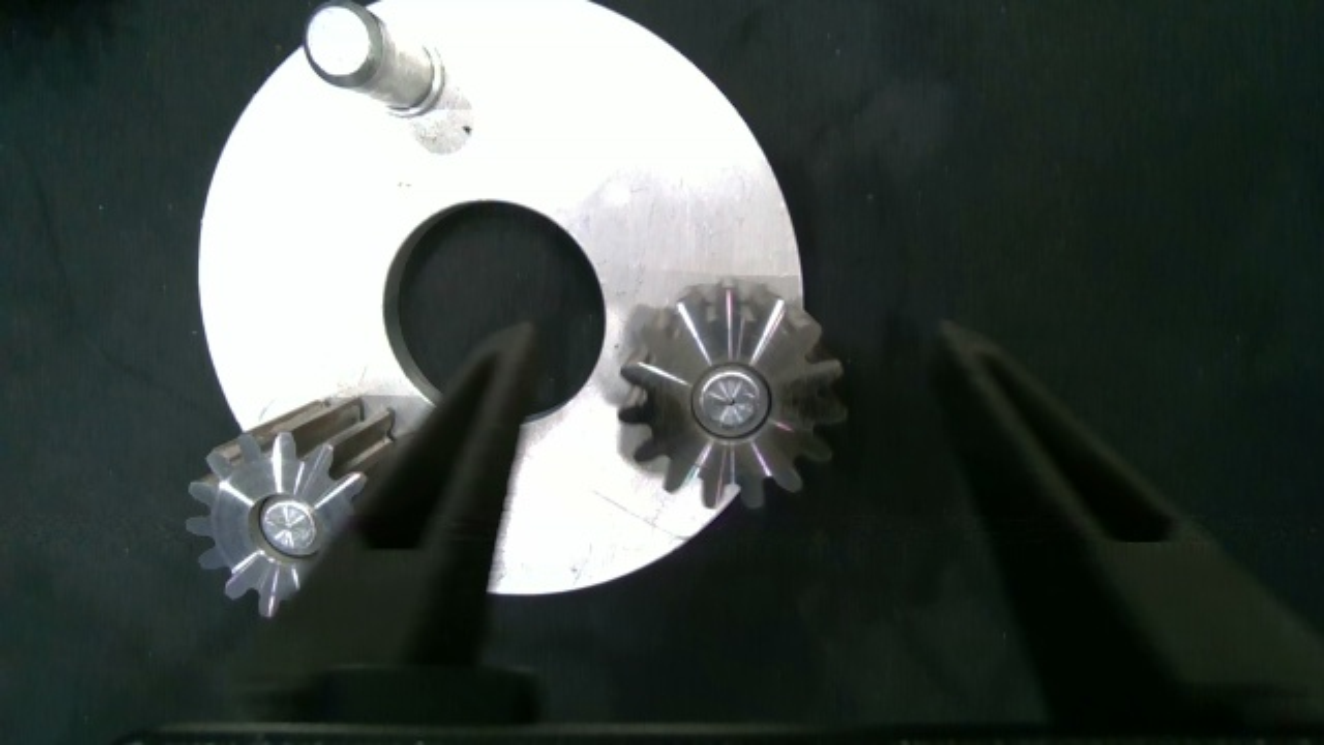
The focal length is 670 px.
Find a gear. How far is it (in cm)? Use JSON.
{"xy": [733, 373], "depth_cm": 12.3}
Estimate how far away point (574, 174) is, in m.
0.14
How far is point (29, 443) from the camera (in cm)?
17.3
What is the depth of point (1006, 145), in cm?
14.5
